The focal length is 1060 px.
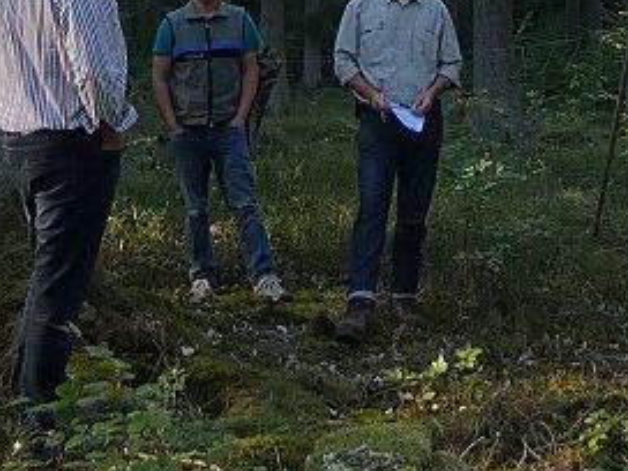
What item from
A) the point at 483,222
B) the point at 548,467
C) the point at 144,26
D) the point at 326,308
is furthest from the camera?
the point at 144,26

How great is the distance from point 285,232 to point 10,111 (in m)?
3.44

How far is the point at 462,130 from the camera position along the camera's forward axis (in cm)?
996

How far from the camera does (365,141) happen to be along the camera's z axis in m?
5.66

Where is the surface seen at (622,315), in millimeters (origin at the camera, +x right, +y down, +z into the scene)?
(1716, 448, 5732)

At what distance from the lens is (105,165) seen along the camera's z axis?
3934 millimetres

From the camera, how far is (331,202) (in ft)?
26.4

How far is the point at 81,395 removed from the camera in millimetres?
3239

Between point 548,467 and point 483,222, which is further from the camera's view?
point 483,222

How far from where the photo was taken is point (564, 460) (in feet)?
11.7

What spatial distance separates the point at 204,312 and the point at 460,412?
2059 millimetres

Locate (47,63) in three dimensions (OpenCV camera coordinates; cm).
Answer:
(-91, -60, 383)

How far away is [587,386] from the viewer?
441cm

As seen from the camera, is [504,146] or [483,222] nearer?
[483,222]

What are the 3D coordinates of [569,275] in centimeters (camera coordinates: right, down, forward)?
(157, 25, 636)

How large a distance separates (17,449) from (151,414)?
1.77 ft

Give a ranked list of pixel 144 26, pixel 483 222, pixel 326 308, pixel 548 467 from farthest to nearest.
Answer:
pixel 144 26, pixel 483 222, pixel 326 308, pixel 548 467

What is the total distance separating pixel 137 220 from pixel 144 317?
2206mm

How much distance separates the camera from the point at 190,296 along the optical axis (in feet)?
19.8

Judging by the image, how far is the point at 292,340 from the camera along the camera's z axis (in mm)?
5420

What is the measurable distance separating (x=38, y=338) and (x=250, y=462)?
908 millimetres

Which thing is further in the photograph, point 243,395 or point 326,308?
point 326,308

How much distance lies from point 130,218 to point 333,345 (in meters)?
2.37
